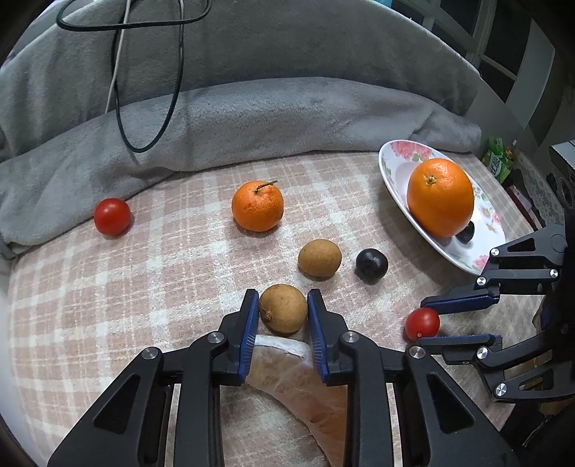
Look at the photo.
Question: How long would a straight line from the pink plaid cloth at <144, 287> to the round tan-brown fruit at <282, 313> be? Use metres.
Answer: 0.096 metres

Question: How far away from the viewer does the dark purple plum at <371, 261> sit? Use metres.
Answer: 0.140 metres

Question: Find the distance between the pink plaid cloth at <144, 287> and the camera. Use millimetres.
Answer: 126 millimetres

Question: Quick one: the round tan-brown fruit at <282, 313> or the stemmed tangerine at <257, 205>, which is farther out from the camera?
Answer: the stemmed tangerine

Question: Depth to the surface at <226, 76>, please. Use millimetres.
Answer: 170 millimetres

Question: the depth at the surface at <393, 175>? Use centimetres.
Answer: 18.9 centimetres

